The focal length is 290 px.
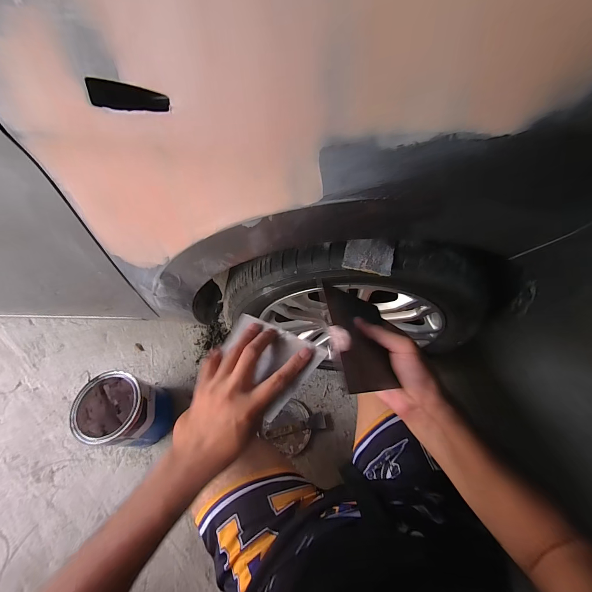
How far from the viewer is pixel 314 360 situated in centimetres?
33.7

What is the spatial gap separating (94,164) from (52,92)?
70 millimetres

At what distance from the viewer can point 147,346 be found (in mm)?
987

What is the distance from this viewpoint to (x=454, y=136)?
0.871ft

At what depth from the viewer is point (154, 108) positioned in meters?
0.259

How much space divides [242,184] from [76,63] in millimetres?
164

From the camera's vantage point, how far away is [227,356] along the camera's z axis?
348 millimetres

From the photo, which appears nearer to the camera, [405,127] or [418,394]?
[405,127]

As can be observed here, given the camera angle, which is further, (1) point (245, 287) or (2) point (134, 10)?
(1) point (245, 287)

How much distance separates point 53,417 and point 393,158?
1.148 metres

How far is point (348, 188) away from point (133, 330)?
3.217ft

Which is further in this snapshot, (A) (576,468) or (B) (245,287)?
(A) (576,468)

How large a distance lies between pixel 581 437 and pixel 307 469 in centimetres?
76.3

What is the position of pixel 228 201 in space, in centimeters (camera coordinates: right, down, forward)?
(-7.6, -10.7, 32.2)

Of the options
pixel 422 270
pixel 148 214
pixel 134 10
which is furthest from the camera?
pixel 422 270

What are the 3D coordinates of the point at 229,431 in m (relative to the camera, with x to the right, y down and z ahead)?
(-0.068, 0.138, 0.299)

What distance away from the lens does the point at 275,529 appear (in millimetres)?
482

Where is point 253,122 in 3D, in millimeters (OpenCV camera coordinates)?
(-39, -163, 266)

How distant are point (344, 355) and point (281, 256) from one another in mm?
236

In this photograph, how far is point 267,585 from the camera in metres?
0.433

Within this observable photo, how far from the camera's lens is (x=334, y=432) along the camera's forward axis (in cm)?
81.1

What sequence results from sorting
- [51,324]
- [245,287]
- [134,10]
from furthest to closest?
[51,324], [245,287], [134,10]

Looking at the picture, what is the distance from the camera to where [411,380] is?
0.320 metres
